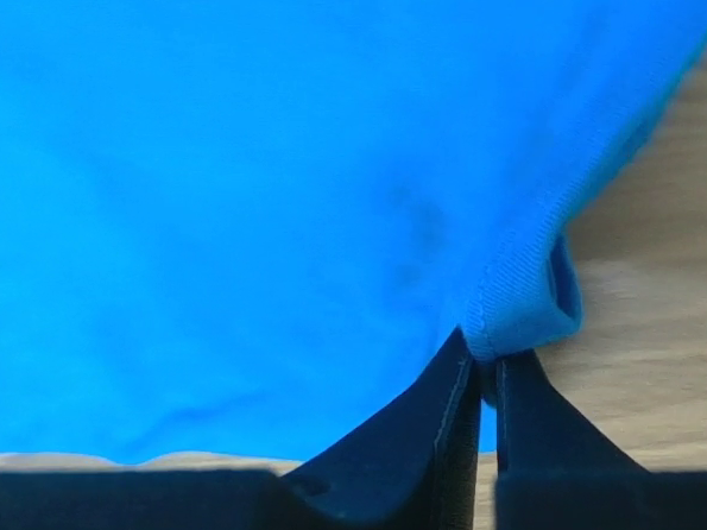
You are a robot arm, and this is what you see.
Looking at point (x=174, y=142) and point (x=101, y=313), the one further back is point (x=101, y=313).
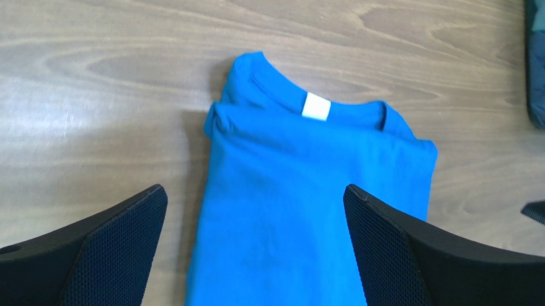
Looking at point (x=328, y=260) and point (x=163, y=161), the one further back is point (x=328, y=260).
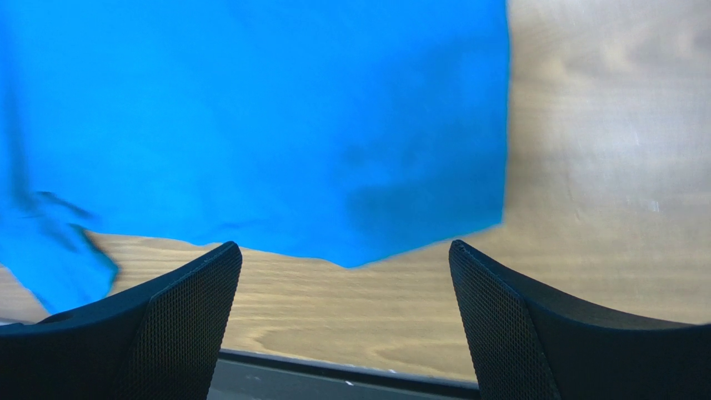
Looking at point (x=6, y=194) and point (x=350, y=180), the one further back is point (x=6, y=194).
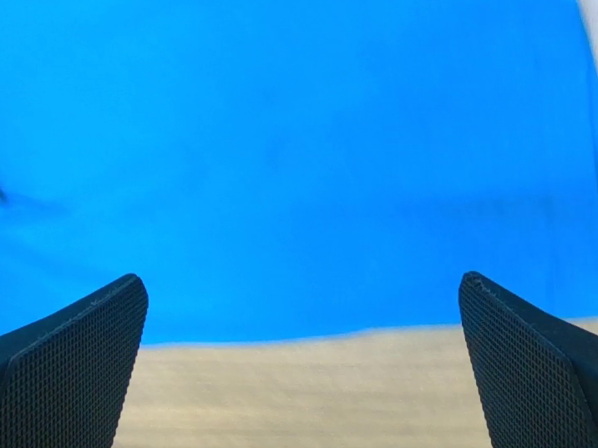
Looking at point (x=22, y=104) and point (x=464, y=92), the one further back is point (x=22, y=104).
